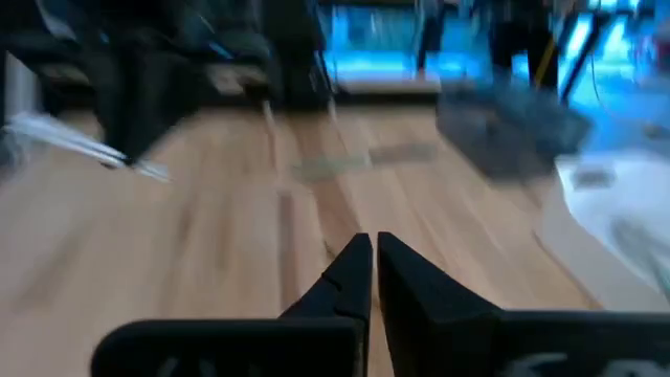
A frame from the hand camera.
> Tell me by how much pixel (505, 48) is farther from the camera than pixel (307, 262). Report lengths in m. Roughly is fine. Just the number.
2.3
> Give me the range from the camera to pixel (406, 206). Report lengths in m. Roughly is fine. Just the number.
0.4
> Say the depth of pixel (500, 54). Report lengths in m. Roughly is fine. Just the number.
2.6
